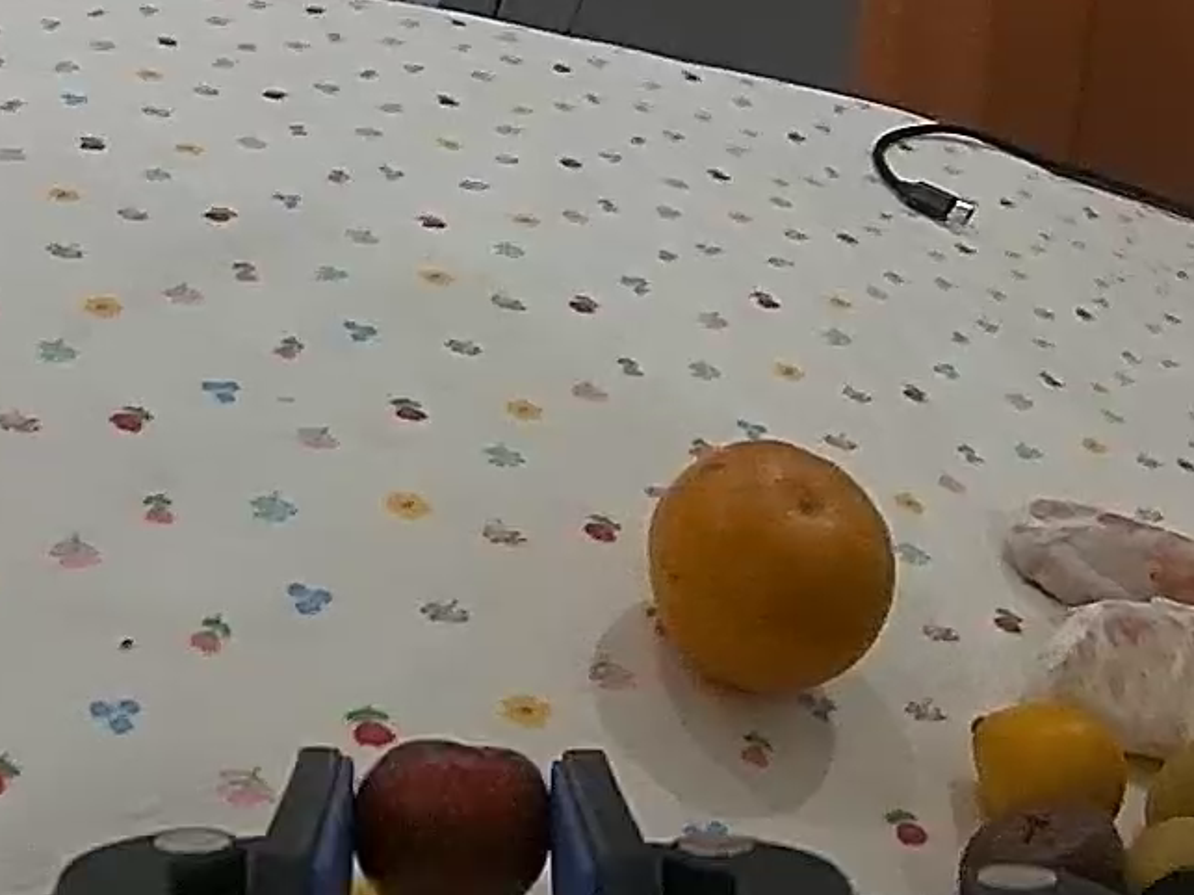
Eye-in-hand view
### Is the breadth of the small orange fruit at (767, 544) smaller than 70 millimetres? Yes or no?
Yes.

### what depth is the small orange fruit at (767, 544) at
I'd estimate 21.4 centimetres.

